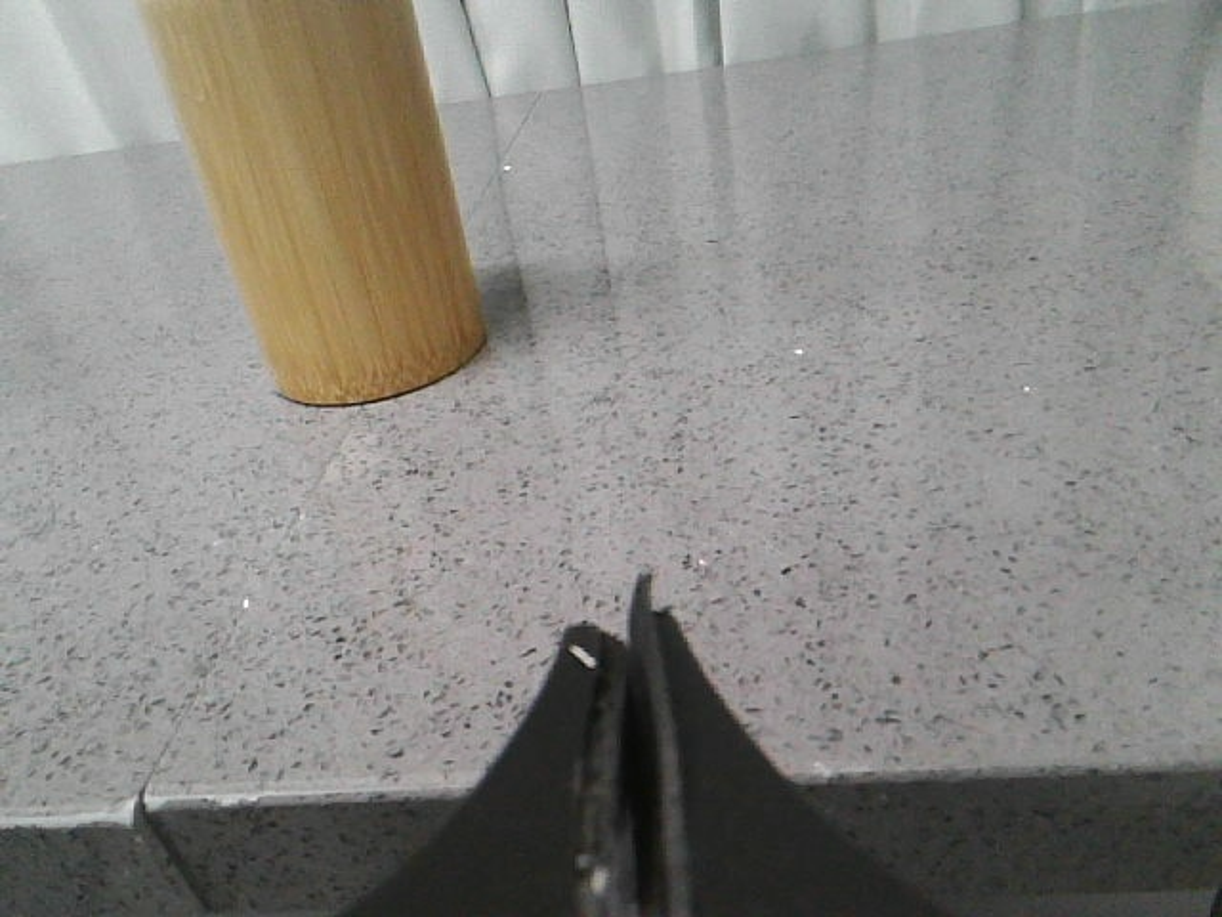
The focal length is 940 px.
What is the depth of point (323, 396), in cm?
32.4
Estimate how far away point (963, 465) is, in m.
0.24
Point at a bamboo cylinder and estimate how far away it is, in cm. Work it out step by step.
Position in the image: (335, 193)
Edges: (208, 211), (447, 157)
Size in pixels = √((447 - 208)² + (211 - 157)²) = 245 px
True size ≈ 7.8 cm
Distance = focal length · true size / size in pixels = 940 · 7.8 / 245 = 29.9 cm
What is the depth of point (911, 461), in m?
0.25
